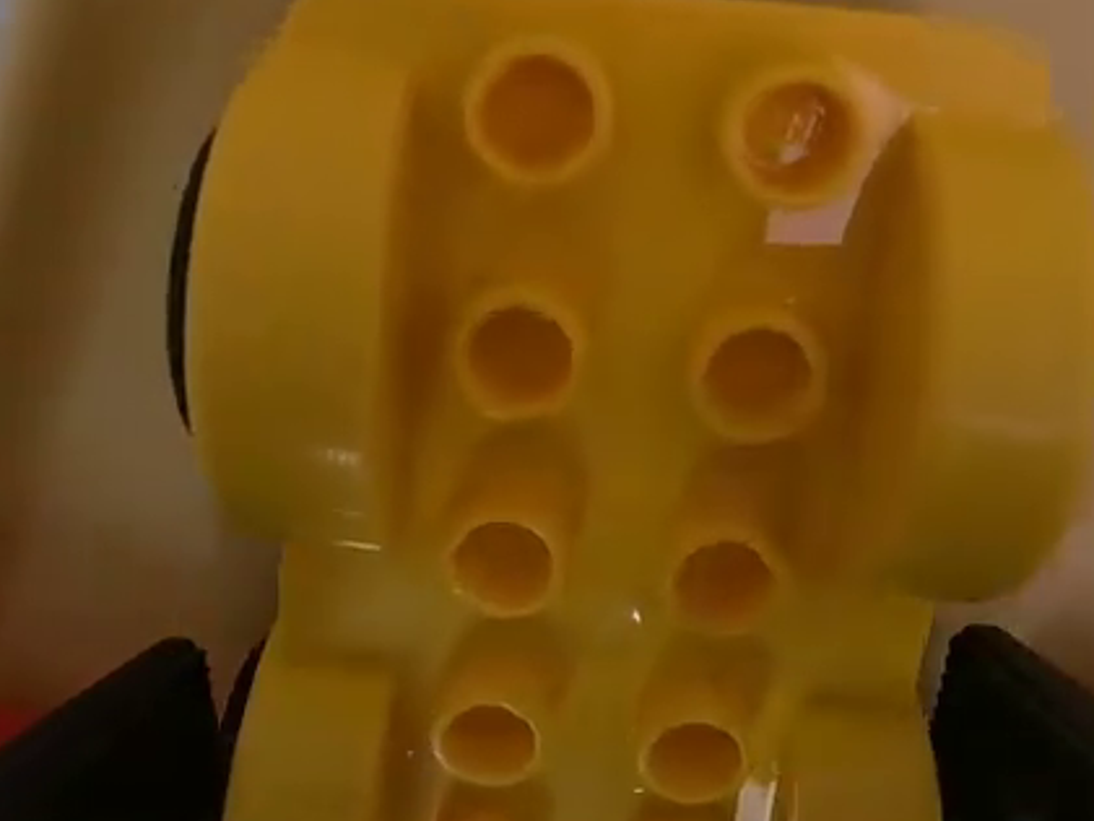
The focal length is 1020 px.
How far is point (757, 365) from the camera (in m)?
0.069
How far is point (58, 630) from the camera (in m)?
0.110
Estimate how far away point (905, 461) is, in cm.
6.3
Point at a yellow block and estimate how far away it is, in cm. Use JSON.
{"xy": [635, 339], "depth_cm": 6.9}
